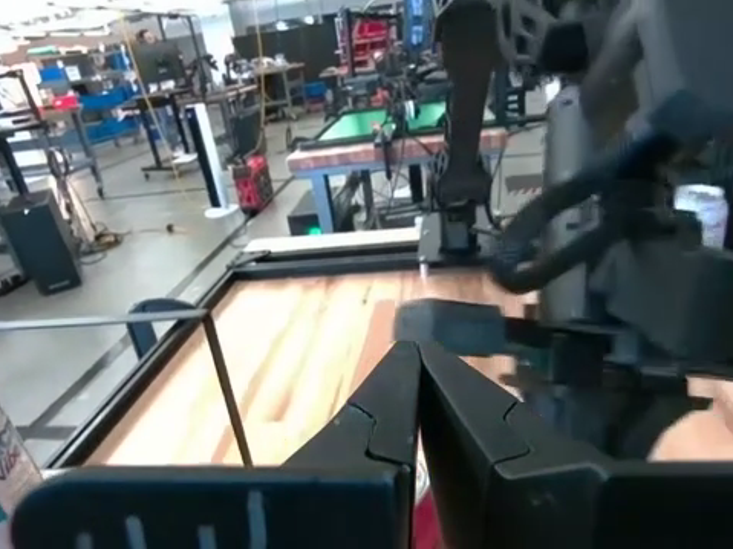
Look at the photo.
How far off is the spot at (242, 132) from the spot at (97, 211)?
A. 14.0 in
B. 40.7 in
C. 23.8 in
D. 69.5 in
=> D.
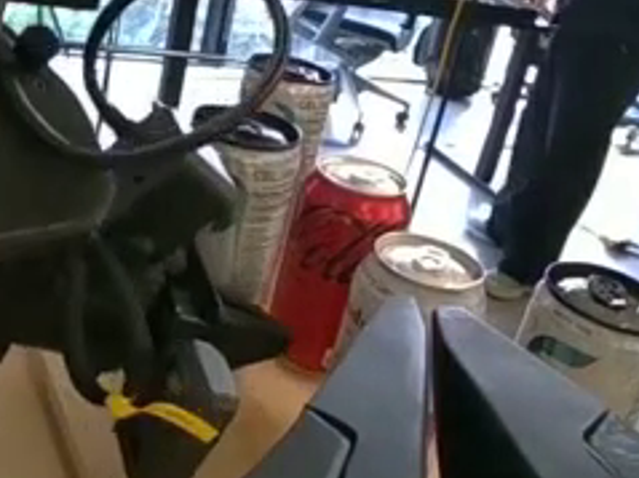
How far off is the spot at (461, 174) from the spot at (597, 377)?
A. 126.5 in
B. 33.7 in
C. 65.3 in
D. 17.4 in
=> A.
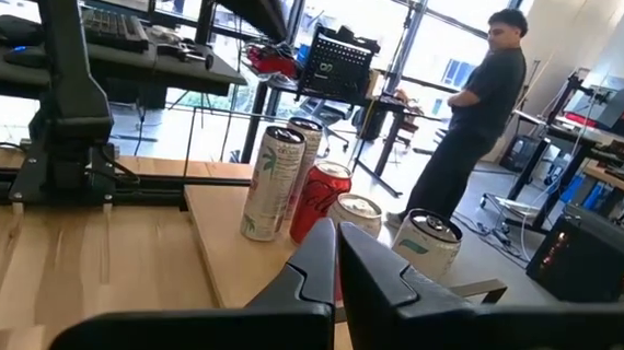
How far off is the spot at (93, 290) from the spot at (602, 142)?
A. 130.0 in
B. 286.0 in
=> A.
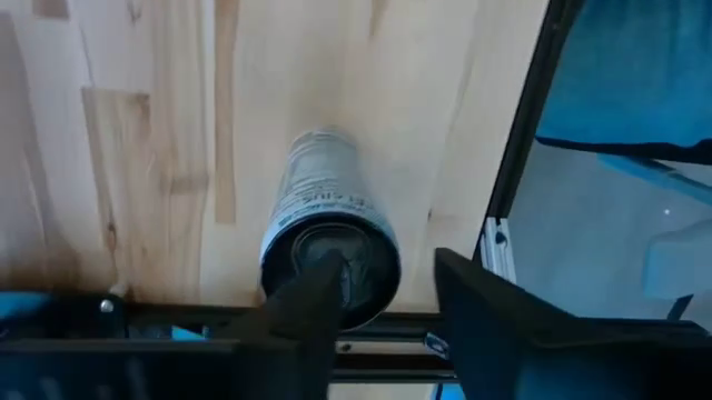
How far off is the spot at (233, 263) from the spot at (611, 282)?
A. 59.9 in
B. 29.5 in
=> A.
